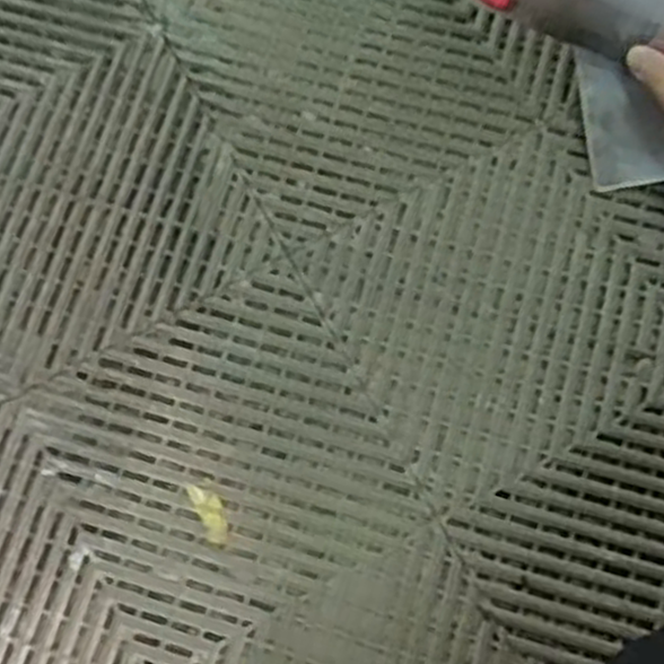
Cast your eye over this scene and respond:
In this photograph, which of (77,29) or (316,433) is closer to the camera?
(316,433)

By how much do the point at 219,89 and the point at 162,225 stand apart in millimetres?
111

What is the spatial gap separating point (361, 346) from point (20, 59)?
33.2 cm

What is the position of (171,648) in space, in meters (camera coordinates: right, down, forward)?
(-0.099, 0.195, 0.552)

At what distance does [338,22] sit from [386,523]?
363 millimetres

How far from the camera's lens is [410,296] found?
612mm

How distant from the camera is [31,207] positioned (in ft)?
2.068

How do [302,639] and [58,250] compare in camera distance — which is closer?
[302,639]

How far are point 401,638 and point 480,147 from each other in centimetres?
33.5

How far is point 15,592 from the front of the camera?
0.561m

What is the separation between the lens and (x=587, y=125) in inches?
24.50

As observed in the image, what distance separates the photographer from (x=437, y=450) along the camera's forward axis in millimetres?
584

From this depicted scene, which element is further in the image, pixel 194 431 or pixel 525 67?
pixel 525 67

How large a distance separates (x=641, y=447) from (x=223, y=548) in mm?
274

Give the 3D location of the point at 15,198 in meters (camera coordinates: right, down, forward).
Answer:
(-0.224, -0.095, 0.632)

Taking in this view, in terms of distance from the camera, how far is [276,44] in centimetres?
66.1

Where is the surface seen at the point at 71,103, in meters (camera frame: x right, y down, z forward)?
(-0.189, -0.166, 0.649)

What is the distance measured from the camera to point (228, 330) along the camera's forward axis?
0.605m

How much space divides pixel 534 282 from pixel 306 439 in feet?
0.616

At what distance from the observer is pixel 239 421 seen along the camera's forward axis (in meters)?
0.589

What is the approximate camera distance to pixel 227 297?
0.611 metres
